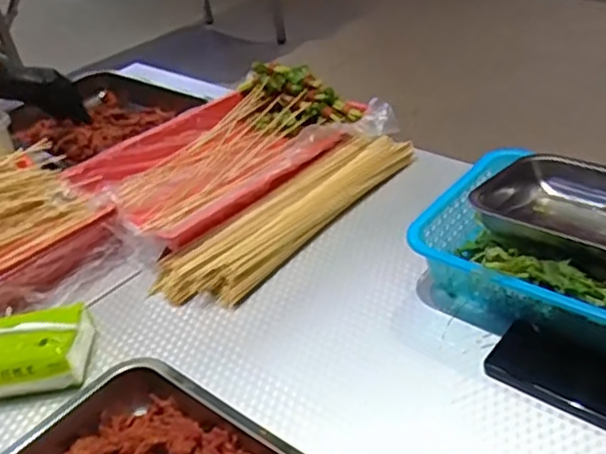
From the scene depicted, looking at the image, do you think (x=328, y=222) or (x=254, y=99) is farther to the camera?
(x=254, y=99)

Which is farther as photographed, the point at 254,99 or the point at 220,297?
the point at 254,99

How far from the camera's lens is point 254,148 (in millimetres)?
1021

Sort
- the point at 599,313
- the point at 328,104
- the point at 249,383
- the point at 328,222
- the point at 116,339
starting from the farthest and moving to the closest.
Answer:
the point at 328,104
the point at 328,222
the point at 116,339
the point at 249,383
the point at 599,313

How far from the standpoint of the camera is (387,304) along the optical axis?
734 mm

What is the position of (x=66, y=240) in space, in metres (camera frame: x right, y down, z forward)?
(-0.280, 0.016, 0.824)

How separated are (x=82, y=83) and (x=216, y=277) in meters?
0.718

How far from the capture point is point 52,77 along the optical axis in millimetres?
1056

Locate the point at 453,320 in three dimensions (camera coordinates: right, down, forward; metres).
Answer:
(0.155, 0.096, 0.694)

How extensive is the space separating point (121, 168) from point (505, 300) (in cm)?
56.6

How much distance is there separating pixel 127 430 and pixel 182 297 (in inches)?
7.19

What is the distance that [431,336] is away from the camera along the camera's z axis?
2.227 feet

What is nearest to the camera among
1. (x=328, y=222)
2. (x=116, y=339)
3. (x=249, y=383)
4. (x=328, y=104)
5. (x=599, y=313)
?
(x=599, y=313)

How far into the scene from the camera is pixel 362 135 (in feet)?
3.135

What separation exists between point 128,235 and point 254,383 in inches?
11.19

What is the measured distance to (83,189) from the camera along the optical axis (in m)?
0.922

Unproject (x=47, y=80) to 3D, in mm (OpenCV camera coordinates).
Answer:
(-388, -223, 1055)

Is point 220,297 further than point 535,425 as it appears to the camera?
Yes

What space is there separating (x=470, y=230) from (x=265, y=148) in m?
0.366

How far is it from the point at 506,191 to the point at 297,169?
27.3 cm

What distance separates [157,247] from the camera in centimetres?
82.8

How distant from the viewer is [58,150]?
1.072m

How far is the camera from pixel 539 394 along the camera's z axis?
0.603 m
